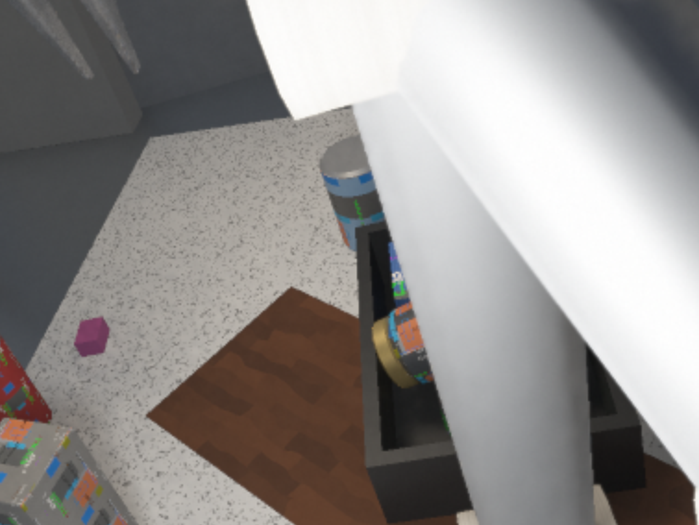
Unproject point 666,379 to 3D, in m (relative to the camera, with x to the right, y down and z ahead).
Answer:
(0.066, 0.025, 0.205)

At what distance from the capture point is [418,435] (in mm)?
824

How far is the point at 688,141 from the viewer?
19.5 centimetres

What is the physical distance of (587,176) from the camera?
7.88 inches

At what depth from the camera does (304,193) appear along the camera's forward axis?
1.154m

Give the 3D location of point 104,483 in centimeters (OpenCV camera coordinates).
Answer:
(-18.4, 16.6, 69.1)

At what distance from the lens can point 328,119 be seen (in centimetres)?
127.2

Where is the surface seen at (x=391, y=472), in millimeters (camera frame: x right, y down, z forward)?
(31, 160, 723)

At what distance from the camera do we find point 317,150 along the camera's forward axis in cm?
122.0

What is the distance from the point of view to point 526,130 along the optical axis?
0.204 m

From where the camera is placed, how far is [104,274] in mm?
1131

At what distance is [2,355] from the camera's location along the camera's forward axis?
34.60 inches

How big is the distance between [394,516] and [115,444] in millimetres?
305
